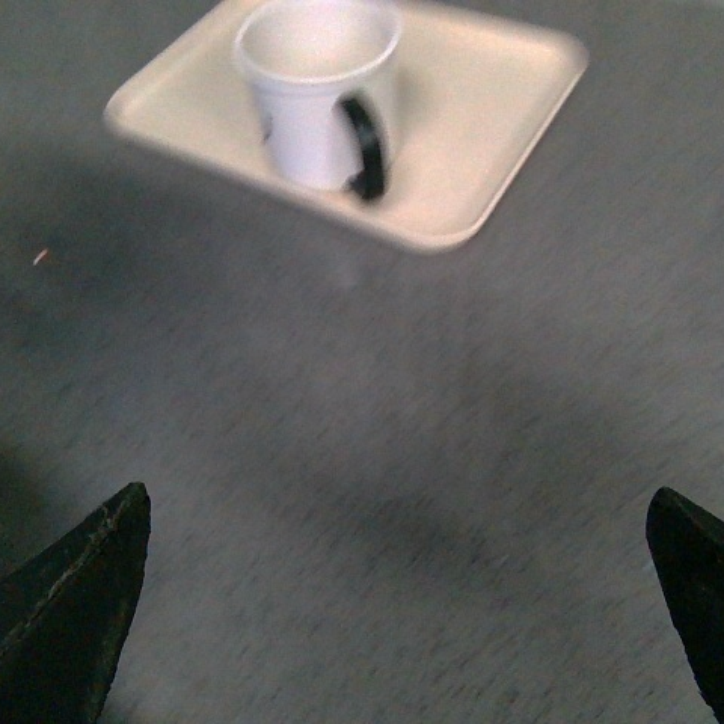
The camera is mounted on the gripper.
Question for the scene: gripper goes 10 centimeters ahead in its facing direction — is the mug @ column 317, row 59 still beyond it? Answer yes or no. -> yes
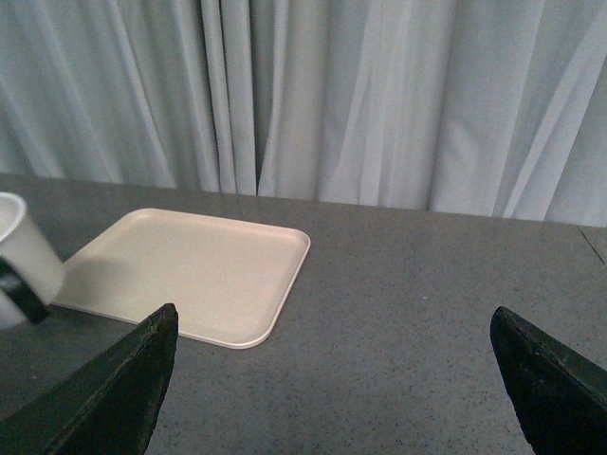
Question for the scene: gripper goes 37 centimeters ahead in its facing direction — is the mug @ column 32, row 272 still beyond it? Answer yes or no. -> no
